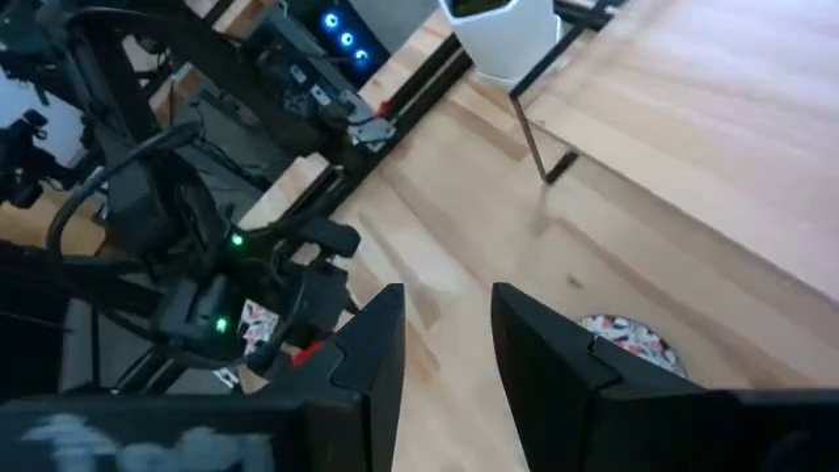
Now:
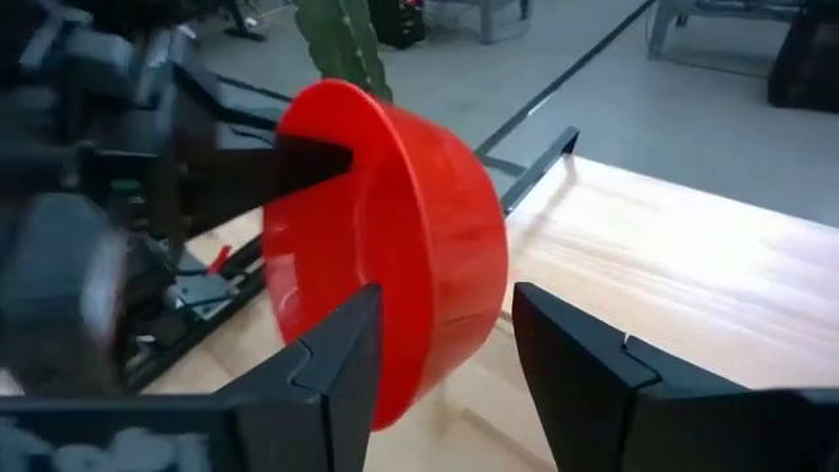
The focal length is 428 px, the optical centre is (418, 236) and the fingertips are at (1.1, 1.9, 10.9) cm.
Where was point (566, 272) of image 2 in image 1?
[629, 99]
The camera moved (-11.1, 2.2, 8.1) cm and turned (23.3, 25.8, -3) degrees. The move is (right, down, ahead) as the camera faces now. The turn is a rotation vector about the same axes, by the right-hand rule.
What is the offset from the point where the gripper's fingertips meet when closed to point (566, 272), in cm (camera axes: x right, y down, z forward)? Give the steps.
Match in image 1: (629, 99)
Lens distortion: small
With the camera's turn undone = (629, 99) rotated by (-23.3, -25.8, 3) degrees = (417, 290)
Disparity in x = 417 − 566 = -149 px
Pixels from centre = 417 − 418 = -1 px
Depth = (focal length × move right − pixels from centre × move ahead) ÷ disparity = (428 × (-11.1) − (-1) × 8.1) ÷ (-149) = (-4750.8 − (-8.1)) ÷ (-149) = -4742.7 ÷ (-149) = 31.8 cm
Right of the camera = (x − centre x) × depth ÷ focal length = (566 − 418) × 31.8 ÷ 428 = 11.0 cm
Down from the camera = (y − centre y) × depth ÷ focal length = (272 − 236) × 31.8 ÷ 428 = 2.7 cm
Offset = (right, down, depth) − fingertips = (11.0, 2.7, 31.8) − (1.1, 1.9, 10.9) = (9.9, 0.8, 20.9) cm
If I closed now, would that point be between the fingertips? no
